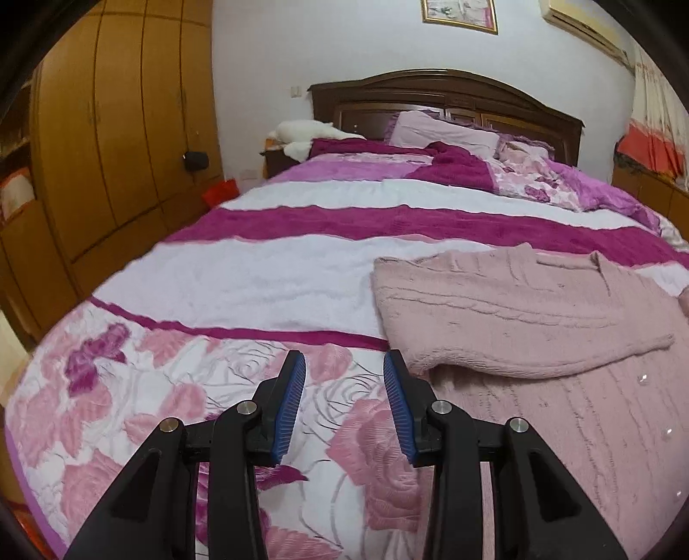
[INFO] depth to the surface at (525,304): 22.1 cm
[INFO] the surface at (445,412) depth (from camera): 7.2 cm
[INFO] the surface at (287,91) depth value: 159.8 cm
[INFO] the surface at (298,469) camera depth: 12.0 cm
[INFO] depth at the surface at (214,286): 28.9 cm
